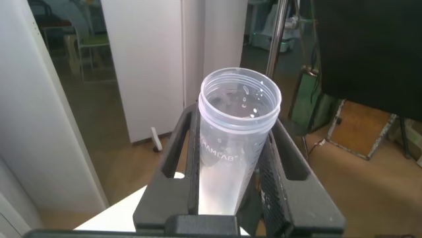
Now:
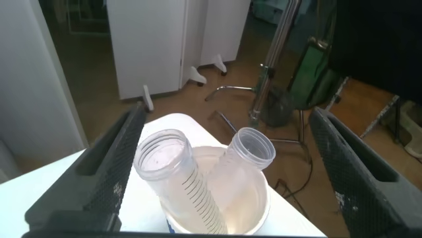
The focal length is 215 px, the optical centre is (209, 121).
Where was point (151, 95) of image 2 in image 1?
[159, 135]
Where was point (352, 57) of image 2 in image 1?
[342, 82]
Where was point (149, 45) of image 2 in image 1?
[153, 92]
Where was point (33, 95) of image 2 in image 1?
[54, 153]
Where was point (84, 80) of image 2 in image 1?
[97, 127]
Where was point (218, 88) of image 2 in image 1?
hidden
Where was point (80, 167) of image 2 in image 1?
on the gripper
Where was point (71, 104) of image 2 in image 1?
[86, 156]
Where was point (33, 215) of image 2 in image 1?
on the gripper
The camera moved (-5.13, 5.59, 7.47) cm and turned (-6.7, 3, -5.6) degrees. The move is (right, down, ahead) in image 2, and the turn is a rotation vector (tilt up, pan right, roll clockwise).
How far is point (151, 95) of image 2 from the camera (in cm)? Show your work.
Match in image 1: (159, 135)
Lens distortion: small
With the camera's turn undone = (159, 135) rotated by (6.7, -3, 5.6) degrees = (147, 104)
Disparity in y = 104 - 95 = 9 px, too small to triangulate
Depth ≈ 146.5 cm
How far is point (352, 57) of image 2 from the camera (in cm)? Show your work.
Match in image 1: (342, 82)
Lens distortion: small
With the camera's turn undone = (342, 82) rotated by (6.7, -3, 5.6) degrees = (334, 70)
Disparity in x = 334 - 352 = -18 px
Pixels from centre = 334 - 209 = 125 px
Depth = (focal length · move right - pixels from centre · move ahead) / disparity = (215 · (-5.13) - 125 · 7.47) / (-18) = (-1102.95 - 933.75) / (-18) = -2036.7 / (-18) = 113.2 cm
